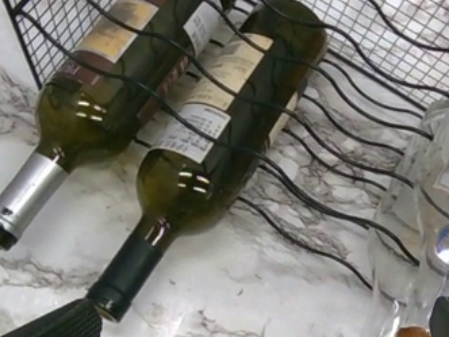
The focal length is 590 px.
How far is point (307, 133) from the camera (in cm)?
53.1
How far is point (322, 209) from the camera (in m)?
0.512
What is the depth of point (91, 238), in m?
0.464
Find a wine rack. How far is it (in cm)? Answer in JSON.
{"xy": [411, 23], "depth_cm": 59.0}
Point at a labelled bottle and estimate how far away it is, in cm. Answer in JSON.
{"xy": [380, 324], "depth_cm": 49.6}
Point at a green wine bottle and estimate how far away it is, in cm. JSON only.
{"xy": [93, 107], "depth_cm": 41.6}
